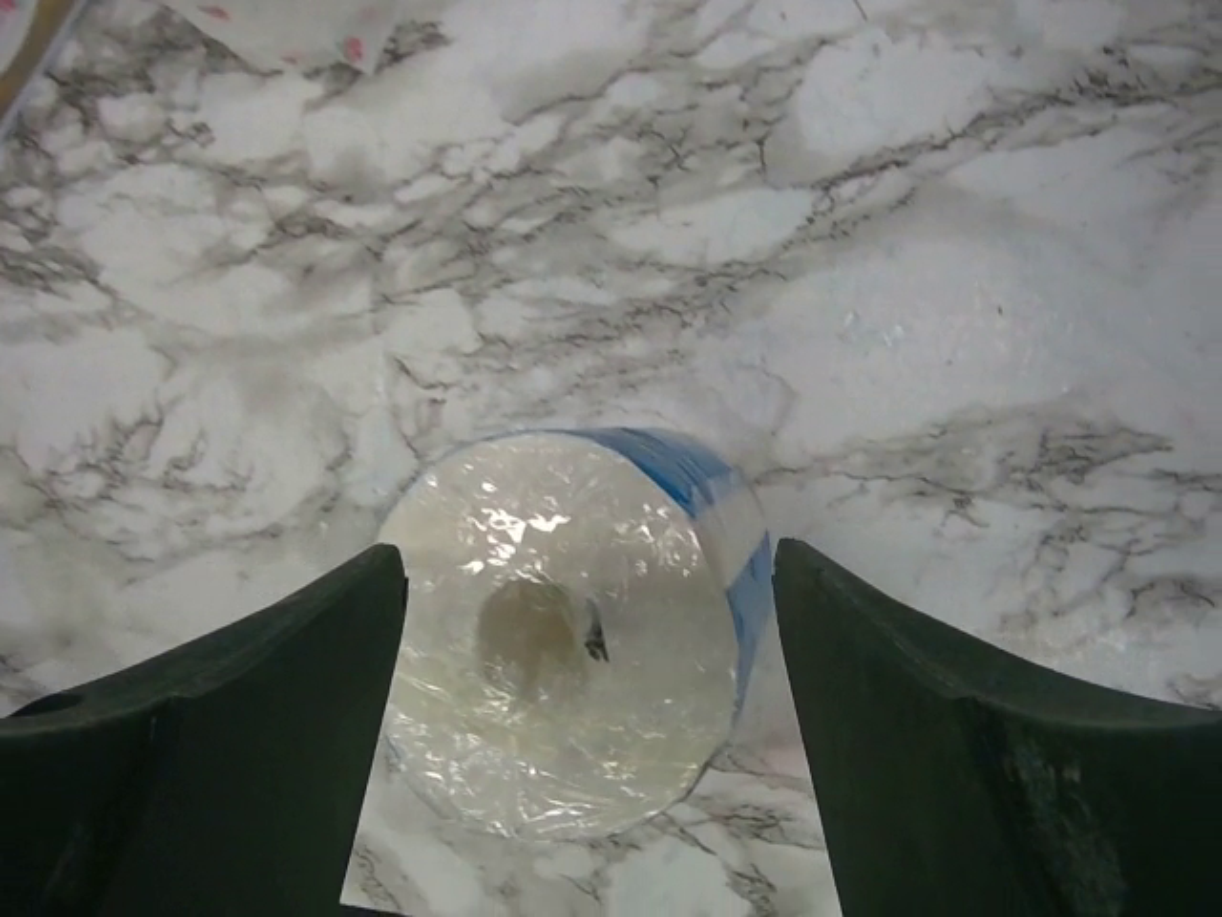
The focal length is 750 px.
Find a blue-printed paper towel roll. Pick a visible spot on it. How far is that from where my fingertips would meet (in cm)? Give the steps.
Where the fingertips would meet: at (585, 562), depth ≈ 14.9 cm
Blue-printed paper towel roll: at (592, 564), depth ≈ 19.0 cm
Ahead = object depth − fingertip depth = 19.0 − 14.9 = 4.1 cm
Right of the fingertips ≈ 0.0 cm
Down from the fingertips ≈ 0.6 cm
Straight-line distance = √(ahead² + right² + down²) = √(4.1² + 0.0² + 0.6²) = 4.1 cm
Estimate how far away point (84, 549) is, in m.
0.370
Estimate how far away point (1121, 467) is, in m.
0.251
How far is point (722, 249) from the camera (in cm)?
28.2
